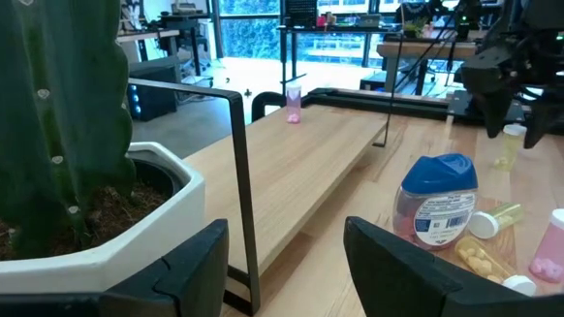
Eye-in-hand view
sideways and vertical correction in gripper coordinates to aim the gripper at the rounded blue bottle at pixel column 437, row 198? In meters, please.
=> It's 0.152 m right and 0.058 m down.
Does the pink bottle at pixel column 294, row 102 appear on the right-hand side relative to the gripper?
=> yes
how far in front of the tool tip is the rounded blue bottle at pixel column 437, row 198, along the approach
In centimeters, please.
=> The rounded blue bottle at pixel column 437, row 198: 16.2 cm.
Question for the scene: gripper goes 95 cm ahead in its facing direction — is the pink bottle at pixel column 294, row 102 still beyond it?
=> no
